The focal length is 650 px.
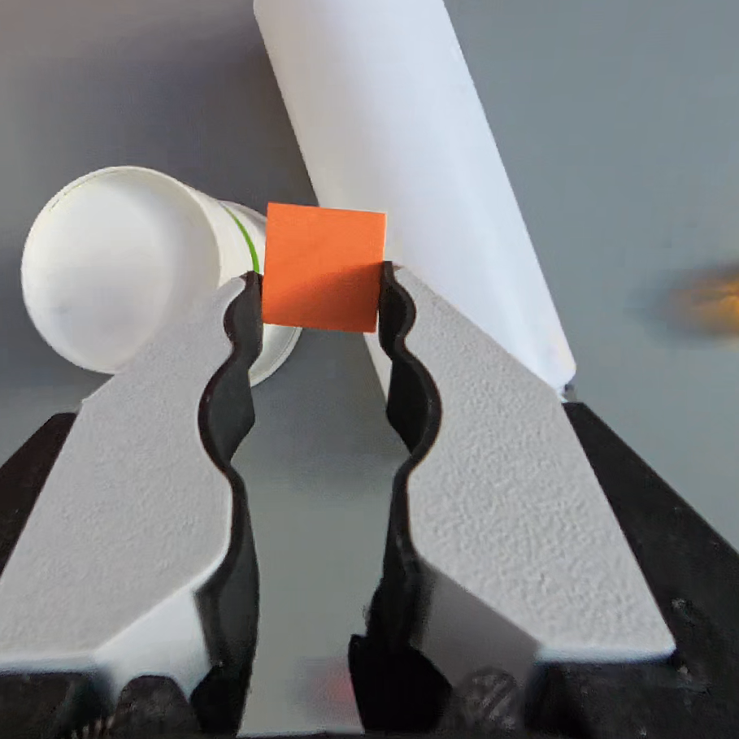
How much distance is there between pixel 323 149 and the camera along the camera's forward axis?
0.231m

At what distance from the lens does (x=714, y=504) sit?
0.298 metres

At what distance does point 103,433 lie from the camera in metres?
0.088

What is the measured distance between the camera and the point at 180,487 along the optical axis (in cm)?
8.1

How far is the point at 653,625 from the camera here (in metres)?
0.069

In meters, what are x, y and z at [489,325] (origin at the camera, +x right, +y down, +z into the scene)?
(0.040, -0.016, 0.227)

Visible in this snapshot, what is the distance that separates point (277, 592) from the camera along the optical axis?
301 millimetres

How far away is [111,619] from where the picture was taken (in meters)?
0.066

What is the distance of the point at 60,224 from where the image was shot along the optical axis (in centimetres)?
19.2

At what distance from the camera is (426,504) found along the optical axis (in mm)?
81
